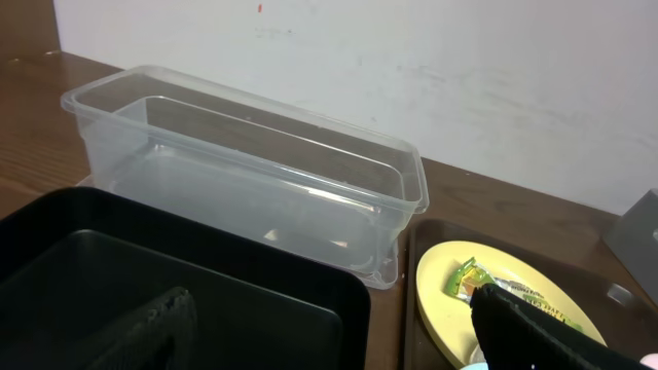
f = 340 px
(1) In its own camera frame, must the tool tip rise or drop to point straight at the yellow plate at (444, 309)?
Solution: down
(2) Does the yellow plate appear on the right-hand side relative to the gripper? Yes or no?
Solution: yes
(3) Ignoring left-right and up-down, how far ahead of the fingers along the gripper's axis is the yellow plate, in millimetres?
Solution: 162
